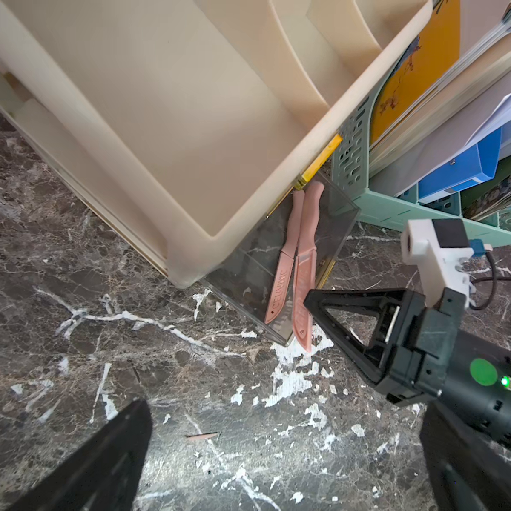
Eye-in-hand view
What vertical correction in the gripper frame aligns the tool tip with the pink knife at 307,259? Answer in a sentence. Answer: Move the gripper 4.0cm down.
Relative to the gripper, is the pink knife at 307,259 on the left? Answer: No.
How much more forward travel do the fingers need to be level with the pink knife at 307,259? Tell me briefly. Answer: Around 18.0cm to go.
